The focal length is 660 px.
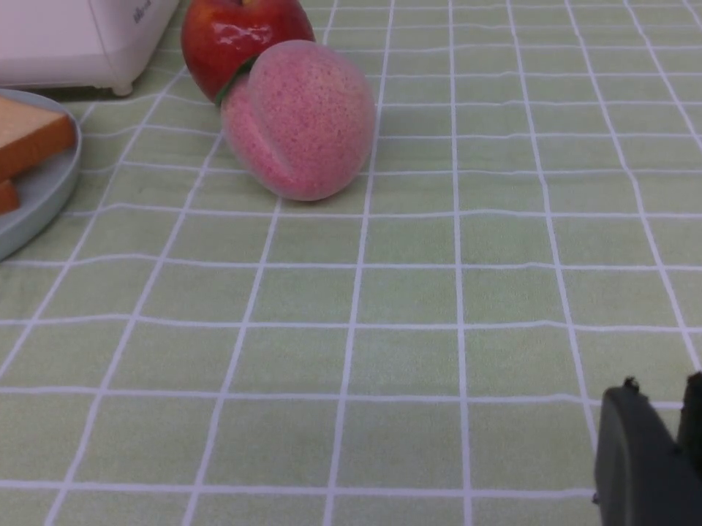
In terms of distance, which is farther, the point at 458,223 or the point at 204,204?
the point at 204,204

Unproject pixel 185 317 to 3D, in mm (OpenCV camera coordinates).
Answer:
(-74, 25, 306)

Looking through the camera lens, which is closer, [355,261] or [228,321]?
[228,321]

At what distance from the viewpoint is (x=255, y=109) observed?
1.081ft

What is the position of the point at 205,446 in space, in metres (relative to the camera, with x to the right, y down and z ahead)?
(-0.054, 0.069, 0.255)

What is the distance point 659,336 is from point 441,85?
9.67 inches

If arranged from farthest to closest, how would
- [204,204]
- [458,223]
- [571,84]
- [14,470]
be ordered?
[571,84] → [204,204] → [458,223] → [14,470]

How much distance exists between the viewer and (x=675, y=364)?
10.36 inches

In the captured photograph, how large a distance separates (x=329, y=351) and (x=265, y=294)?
0.157 feet

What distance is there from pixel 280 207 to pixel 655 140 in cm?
22.4

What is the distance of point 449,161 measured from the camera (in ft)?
1.260

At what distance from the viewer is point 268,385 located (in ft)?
0.897

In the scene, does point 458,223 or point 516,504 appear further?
point 458,223

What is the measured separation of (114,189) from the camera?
0.383 metres

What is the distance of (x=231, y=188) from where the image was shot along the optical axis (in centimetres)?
37.8

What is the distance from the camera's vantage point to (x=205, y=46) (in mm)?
396

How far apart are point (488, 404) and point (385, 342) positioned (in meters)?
0.053

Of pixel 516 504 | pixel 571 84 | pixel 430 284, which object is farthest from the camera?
pixel 571 84

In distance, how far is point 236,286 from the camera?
0.319 meters

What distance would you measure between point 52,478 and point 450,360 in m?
0.156

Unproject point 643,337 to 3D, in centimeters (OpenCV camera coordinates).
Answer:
(12.5, 3.2, 27.5)

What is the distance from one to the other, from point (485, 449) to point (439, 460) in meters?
0.018

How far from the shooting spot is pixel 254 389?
0.273m
